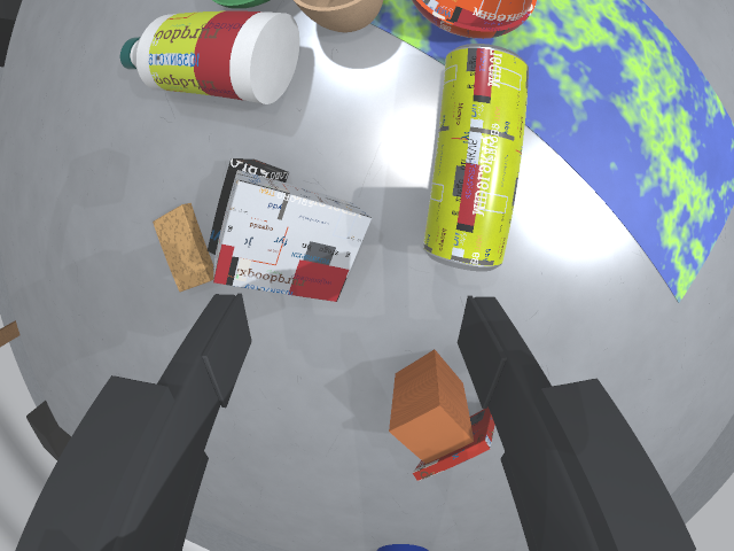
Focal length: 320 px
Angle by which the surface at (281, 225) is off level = 33°
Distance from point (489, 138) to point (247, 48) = 5.7 inches
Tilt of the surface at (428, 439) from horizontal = 0°
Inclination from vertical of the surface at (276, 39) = 0°
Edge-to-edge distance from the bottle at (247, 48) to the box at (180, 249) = 3.6 inches
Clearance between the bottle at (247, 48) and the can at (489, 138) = 4.1 inches
